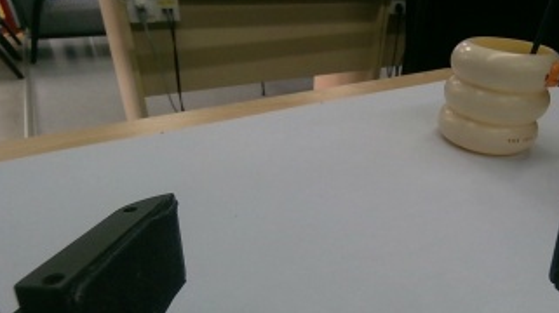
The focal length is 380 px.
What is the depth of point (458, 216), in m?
0.30
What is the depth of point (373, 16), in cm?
188.2
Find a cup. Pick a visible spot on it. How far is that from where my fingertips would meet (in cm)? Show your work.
Where the fingertips would meet: pixel (361, 210), depth ≈ 11.2 cm
Cup: pixel (497, 94), depth ≈ 35.5 cm
Ahead = object depth − fingertip depth = 35.5 − 11.2 = 24.3 cm
Right of the fingertips ≈ 15.0 cm
Down from the fingertips ≈ -10.5 cm
Distance = √(ahead² + right² + down²) = √(24.3² + 15.0² + (-10.5)²) = 30.4 cm
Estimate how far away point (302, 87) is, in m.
2.77
